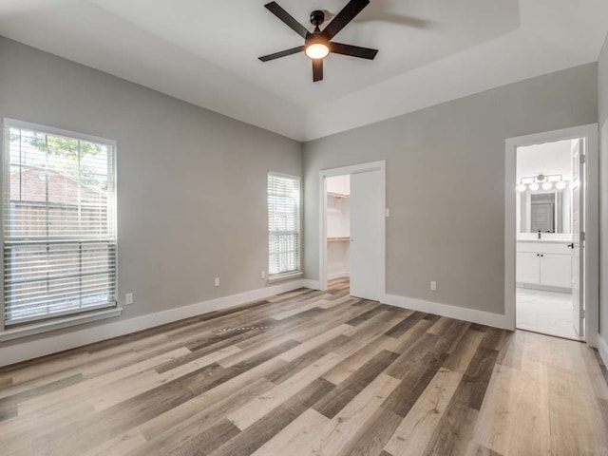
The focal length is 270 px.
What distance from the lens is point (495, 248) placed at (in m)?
3.19

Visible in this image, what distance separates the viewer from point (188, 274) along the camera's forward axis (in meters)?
3.56

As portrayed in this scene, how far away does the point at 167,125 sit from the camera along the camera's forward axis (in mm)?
3363

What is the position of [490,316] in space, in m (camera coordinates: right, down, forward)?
(2.24, 1.07, 3.21)

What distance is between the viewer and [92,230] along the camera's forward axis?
9.23 feet

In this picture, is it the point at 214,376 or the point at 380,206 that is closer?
the point at 214,376

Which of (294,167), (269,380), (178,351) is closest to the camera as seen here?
(269,380)

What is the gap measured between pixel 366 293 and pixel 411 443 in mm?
2948

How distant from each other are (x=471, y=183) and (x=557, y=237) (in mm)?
3194

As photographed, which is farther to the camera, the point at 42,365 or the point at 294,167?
the point at 294,167

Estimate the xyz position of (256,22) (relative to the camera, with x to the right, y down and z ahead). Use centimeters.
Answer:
(-44, -189, 246)

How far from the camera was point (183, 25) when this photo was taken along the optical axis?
248 cm

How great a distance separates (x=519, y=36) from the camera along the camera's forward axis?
258cm

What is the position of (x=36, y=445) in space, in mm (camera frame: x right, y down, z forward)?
(-1489, 1209, 1489)

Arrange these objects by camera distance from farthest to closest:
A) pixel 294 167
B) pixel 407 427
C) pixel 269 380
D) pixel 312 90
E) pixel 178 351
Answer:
pixel 294 167, pixel 312 90, pixel 178 351, pixel 269 380, pixel 407 427

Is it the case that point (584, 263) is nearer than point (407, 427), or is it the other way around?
point (407, 427)

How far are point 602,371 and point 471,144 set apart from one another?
2538mm

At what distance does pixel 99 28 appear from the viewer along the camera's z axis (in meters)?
2.40

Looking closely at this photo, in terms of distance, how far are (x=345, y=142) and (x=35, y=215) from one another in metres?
4.07

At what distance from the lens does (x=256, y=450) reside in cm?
144

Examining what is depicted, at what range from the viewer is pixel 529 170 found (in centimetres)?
535

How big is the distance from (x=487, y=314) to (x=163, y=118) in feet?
15.2

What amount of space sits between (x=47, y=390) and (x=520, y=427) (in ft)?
10.6
